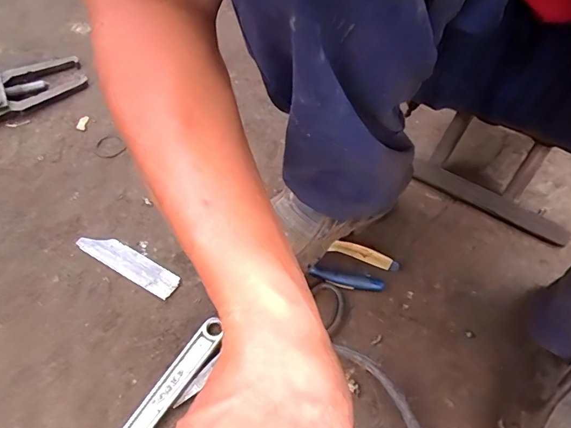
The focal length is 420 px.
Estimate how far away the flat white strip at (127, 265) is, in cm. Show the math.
Edge pixels: (81, 237), (172, 293)
Physical size ≈ 14.0 cm
Size in pixels = sqrt((172 - 81)^2 + (293 - 237)^2) = 107 px
Depth = focal length * physical size / size in pixels = 420 * 14.0 / 107 = 55.0 cm
